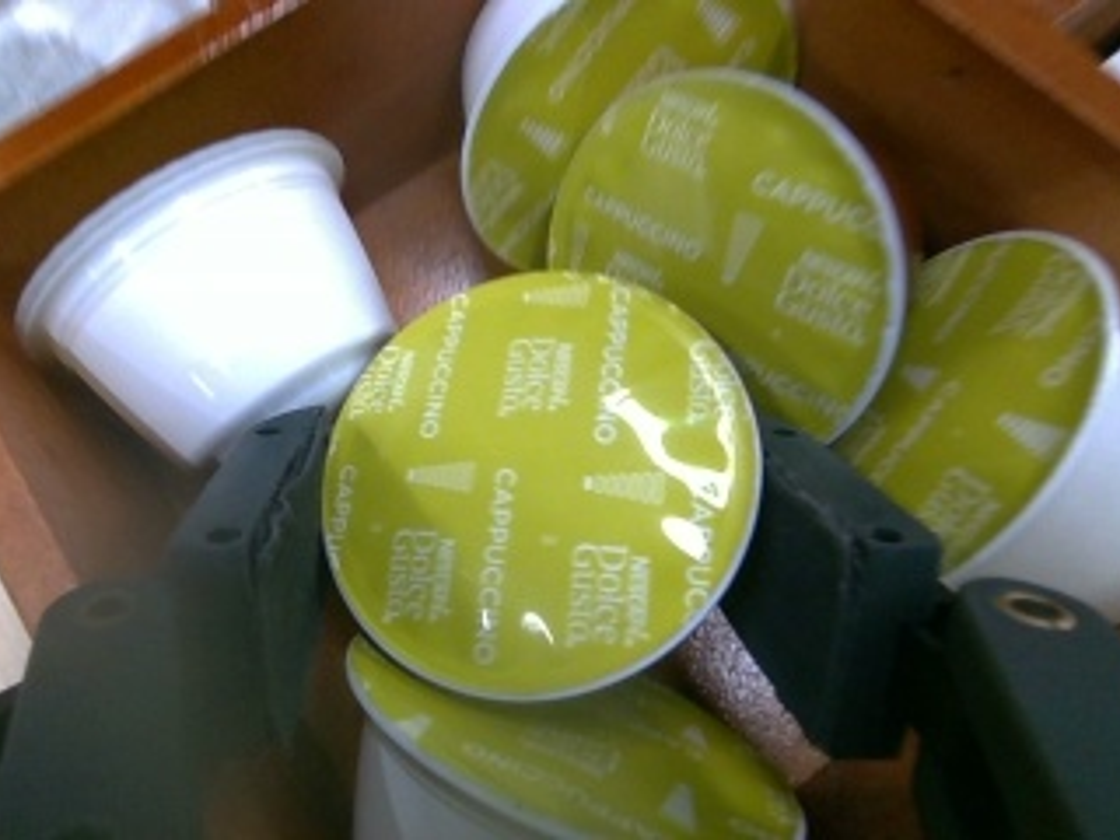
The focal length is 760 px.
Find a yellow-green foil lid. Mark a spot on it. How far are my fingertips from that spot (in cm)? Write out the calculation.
Where the fingertips would meet: at (510, 463), depth ~ 11.2 cm
Yellow-green foil lid: at (540, 481), depth ~ 7.5 cm
Ahead = object depth - fingertip depth = 7.5 - 11.2 = -3.7 cm
Right of the fingertips ~ 0.0 cm
Down from the fingertips ~ 0.0 cm
Total distance = sqrt(ahead**2 + right**2 + down**2) = sqrt((-3.7)**2 + 0.0**2 + 0.0**2) = 3.7 cm
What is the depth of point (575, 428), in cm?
7.6
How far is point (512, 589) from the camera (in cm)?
7.1
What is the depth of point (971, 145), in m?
0.097
